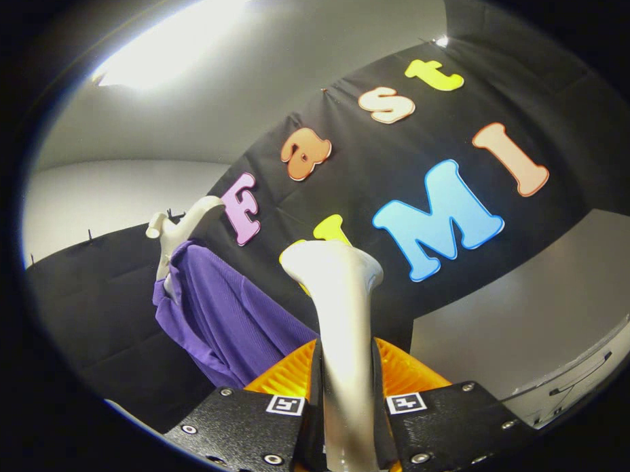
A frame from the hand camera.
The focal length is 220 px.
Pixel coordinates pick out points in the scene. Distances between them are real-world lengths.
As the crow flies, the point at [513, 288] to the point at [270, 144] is 43.9 in.
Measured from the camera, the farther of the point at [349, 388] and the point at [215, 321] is the point at [215, 321].
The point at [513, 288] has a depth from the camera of 11.7 in.
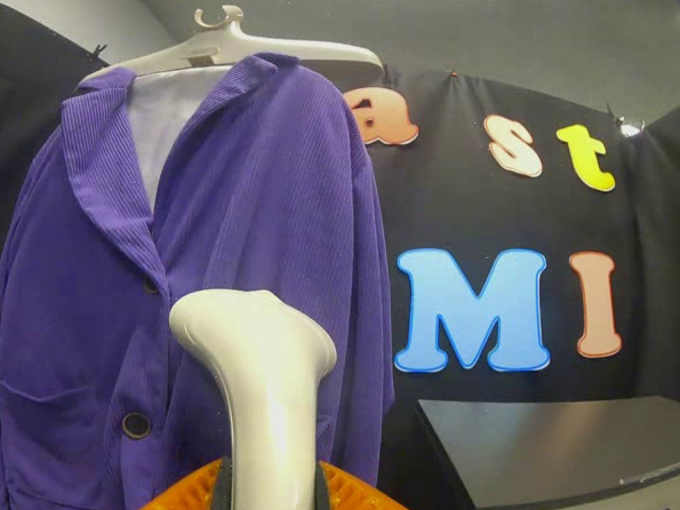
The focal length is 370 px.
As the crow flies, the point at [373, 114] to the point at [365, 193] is 31.9 in.
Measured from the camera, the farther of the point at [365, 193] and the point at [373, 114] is the point at [373, 114].
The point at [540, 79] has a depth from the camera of 95.0 in.
